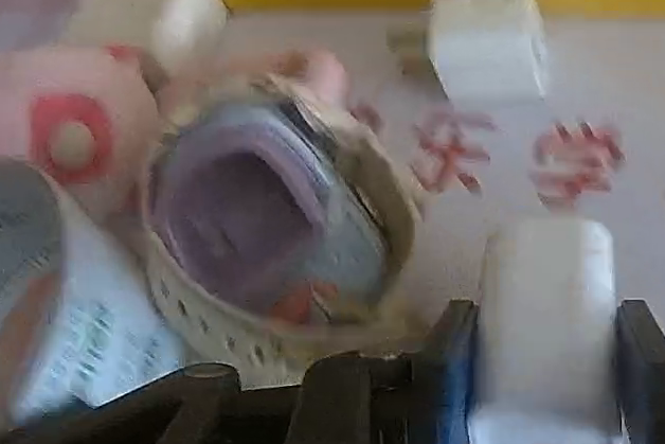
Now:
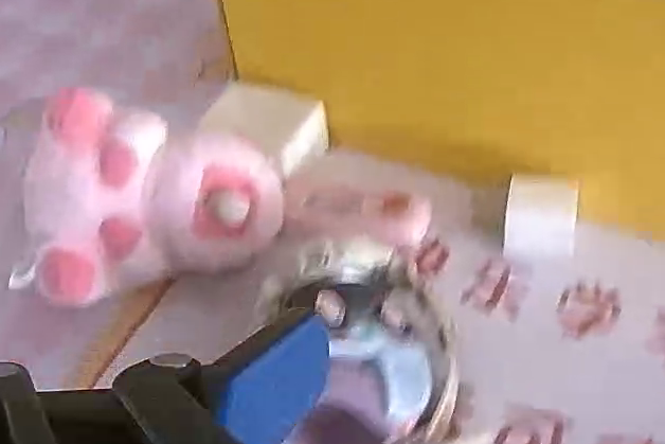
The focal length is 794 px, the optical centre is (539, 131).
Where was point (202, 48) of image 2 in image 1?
out of view
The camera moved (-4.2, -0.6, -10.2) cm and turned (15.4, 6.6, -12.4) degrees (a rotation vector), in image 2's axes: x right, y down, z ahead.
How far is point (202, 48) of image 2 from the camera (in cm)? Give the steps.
In image 1: out of view, so can't triangulate
Estimated depth ≈ 43.7 cm
